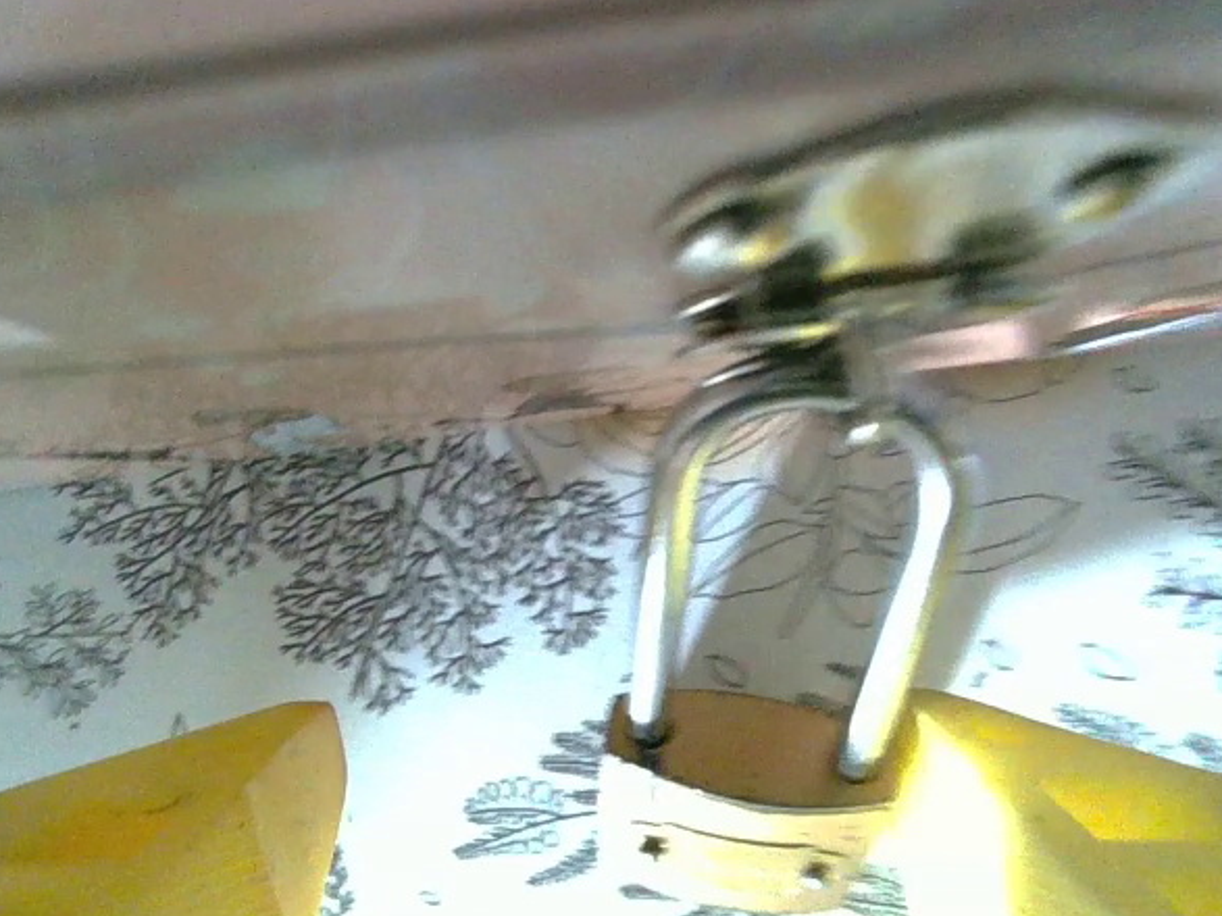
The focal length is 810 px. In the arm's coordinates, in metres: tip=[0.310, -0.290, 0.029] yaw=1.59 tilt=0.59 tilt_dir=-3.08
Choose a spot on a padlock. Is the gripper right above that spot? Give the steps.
Padlock: pixel (752, 831)
Going straight down, the gripper lands at: (612, 728)
Error right in the picture ≈ 0.016 m
Error up in the picture ≈ -0.011 m
Picture right, in the arm's axes = (cos(yaw), sin(yaw)) = (cos(1.59), sin(1.59)) = (-0.019, 1.000)
Picture up, in the arm's axes = (-sin(yaw), cos(yaw)) = (-1.000, -0.019)
Move = error right × picture right + error up × picture up = 0.016 × (-0.019, 1.000) + (-0.011) × (-1.000, -0.019) = (0.011, 0.016) m
New position = tip + move = (0.310, -0.290) + (0.011, 0.016) = (0.321, -0.274) m
Length of the move = √(0.011² + 0.016²) = 0.019 m
Lined up (within 0.02 m)? 0.019 < 0.02, so yes
